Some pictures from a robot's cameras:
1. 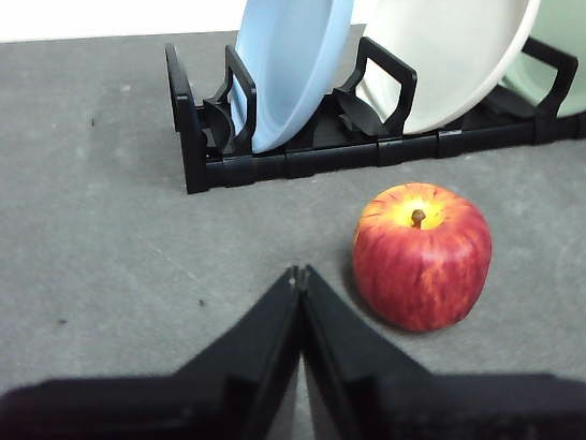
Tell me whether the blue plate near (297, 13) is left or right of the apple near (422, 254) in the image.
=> left
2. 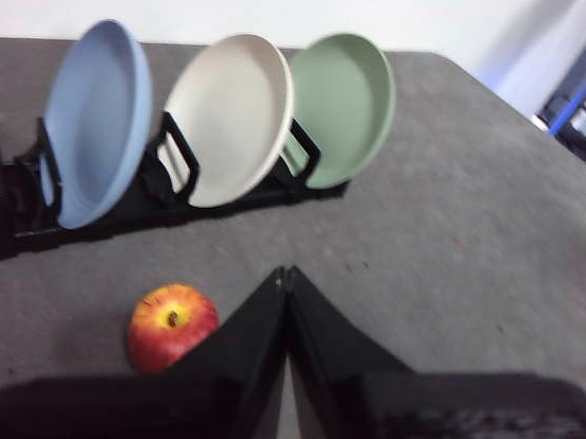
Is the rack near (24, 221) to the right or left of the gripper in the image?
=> left
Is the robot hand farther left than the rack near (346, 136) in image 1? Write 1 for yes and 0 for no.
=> 1
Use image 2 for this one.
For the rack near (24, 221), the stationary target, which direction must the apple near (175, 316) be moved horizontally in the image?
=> left
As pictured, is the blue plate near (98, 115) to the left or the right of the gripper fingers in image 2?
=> left
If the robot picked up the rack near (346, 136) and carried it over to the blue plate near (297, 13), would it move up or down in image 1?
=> up
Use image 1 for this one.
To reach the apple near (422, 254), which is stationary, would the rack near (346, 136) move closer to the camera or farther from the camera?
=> closer
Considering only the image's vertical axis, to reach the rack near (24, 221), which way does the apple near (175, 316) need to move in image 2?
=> up
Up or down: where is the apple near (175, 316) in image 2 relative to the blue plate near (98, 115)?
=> down
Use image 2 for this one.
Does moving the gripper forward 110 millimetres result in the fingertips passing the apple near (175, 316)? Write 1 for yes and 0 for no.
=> 0
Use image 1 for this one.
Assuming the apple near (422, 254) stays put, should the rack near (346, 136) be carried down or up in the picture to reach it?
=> down
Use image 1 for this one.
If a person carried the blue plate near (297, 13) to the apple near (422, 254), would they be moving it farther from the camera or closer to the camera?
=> closer
